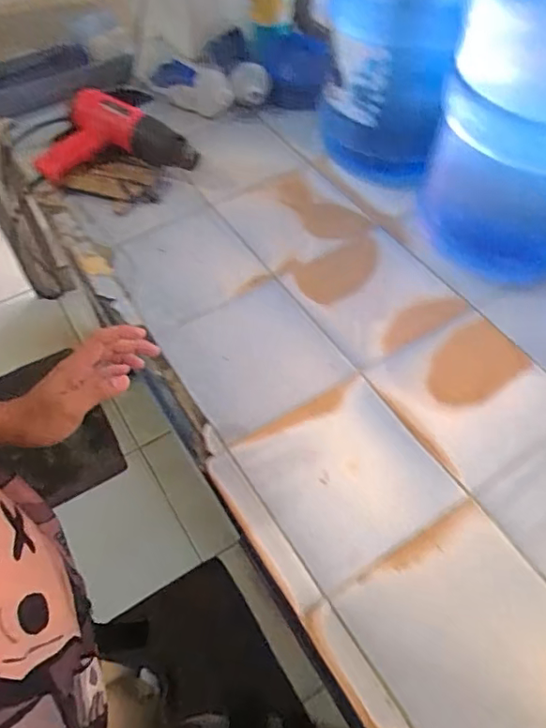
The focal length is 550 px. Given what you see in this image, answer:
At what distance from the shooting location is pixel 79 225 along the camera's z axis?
34.54 inches

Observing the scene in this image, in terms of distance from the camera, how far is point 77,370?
529 mm

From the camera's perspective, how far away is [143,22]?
48.19 inches

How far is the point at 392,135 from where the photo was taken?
846 mm

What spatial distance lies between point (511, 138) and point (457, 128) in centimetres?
7.7

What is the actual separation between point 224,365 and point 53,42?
85.4 centimetres

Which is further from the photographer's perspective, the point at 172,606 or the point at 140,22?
the point at 172,606

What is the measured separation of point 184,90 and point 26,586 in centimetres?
92.5

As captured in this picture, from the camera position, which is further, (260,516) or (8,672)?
(260,516)

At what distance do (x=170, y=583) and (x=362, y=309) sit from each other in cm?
101.3

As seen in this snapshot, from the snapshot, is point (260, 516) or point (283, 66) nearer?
point (260, 516)

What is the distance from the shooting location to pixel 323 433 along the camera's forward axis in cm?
66.3

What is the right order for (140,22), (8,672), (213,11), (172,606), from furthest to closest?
(172,606), (140,22), (213,11), (8,672)

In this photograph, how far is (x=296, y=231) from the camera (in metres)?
0.86

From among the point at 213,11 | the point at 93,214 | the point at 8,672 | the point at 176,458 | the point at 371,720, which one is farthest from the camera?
the point at 176,458

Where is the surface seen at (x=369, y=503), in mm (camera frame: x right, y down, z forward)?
(108, 157, 617)

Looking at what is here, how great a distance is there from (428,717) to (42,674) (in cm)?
34.2

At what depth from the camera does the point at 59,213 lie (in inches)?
34.93

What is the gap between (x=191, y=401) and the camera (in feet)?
2.29

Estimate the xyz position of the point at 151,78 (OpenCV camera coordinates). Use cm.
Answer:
(-23.7, -55.8, 107.1)

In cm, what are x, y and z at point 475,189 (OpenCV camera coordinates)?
(26.9, -23.3, 72.9)

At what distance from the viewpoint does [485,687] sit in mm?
518

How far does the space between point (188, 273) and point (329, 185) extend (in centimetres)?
29.2
